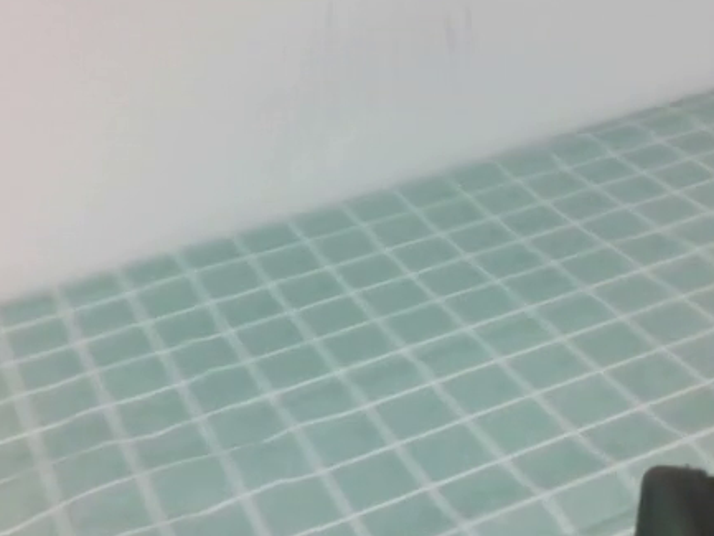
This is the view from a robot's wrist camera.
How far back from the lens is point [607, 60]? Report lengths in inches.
The camera is 33.7 inches from point [607, 60].

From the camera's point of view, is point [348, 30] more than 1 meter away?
no

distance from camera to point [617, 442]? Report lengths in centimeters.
54.7 centimeters or so.

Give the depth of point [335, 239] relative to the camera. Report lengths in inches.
The depth is 29.3 inches.

